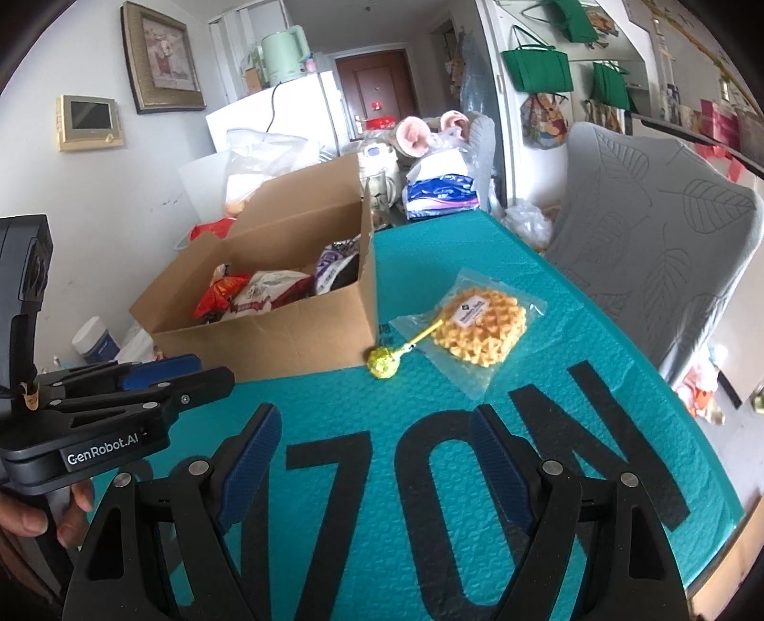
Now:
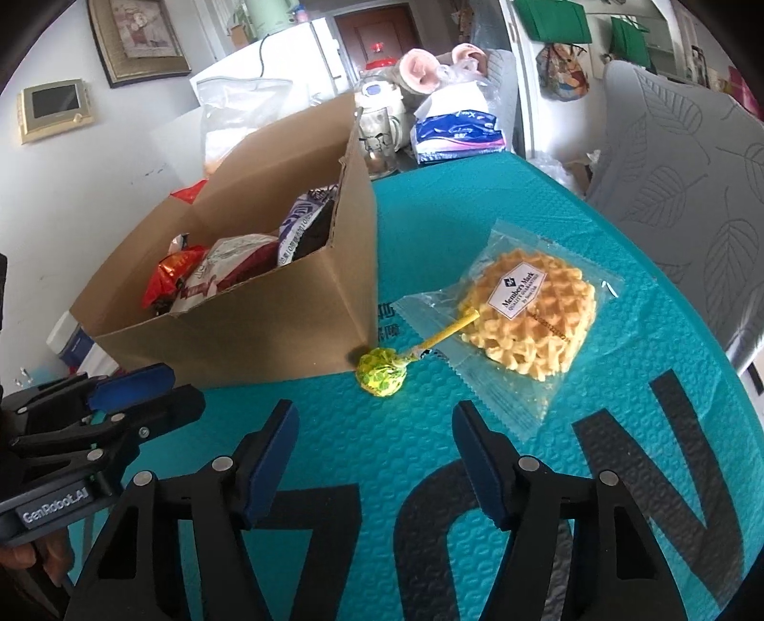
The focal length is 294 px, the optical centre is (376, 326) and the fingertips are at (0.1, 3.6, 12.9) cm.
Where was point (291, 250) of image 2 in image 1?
[328, 284]
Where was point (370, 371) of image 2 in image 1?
[377, 359]
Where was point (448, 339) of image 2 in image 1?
[425, 341]
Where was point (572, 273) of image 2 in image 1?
[509, 301]
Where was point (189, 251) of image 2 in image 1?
[236, 278]
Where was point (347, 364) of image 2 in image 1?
[360, 360]
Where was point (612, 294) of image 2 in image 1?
[539, 313]
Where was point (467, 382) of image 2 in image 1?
[438, 368]
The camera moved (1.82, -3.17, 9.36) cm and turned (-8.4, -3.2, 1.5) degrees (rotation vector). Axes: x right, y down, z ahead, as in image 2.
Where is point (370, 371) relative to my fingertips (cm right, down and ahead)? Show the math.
Same point in image 1: (377, 359)
Lens distortion: small
Corrected for the turn = (377, 359) rotated by (8.4, 3.2, -1.5) degrees = (394, 316)
Disparity in y = 316 - 371 = -55 px
Pixels from centre = 316 - 326 = -10 px
Depth = (focal length × move down - pixels from centre × move ahead) / disparity = (294 × (-3.17) - (-10) × 9.36) / (-55) = (-931.98 - (-93.6)) / (-55) = -838.38 / (-55) = 15.2 cm
Right of the camera = (x - centre x) × depth / focal length = (370 - 376) × 15.2 / 294 = -0.3 cm
Down from the camera = (y - centre y) × depth / focal length = (371 - 326) × 15.2 / 294 = 2.3 cm
Offset = (right, down, depth) - fingertips = (-0.3, 2.3, 15.2) - (0.1, 3.6, 12.9) = (-0.4, -1.3, 2.3) cm
If I closed now, would that point be between the fingertips? no
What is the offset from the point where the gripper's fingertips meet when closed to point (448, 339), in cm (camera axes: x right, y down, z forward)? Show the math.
Same point in image 1: (425, 341)
Lens distortion: small
Corrected for the turn = (425, 341) rotated by (8.4, 3.2, -1.5) degrees = (442, 296)
Disparity in y = 296 - 339 = -43 px
Pixels from centre = 296 - 326 = -30 px
Depth = (focal length × move down - pixels from centre × move ahead) / disparity = (294 × (-3.17) - (-30) × 9.36) / (-43) = (-931.98 - (-280.8)) / (-43) = -651.18 / (-43) = 15.1 cm
Right of the camera = (x - centre x) × depth / focal length = (448 - 376) × 15.1 / 294 = 3.7 cm
Down from the camera = (y - centre y) × depth / focal length = (339 - 326) × 15.1 / 294 = 0.7 cm
Offset = (right, down, depth) - fingertips = (3.7, 0.7, 15.1) - (0.1, 3.6, 12.9) = (3.6, -2.9, 2.2) cm
If I closed now, would that point be between the fingertips? no
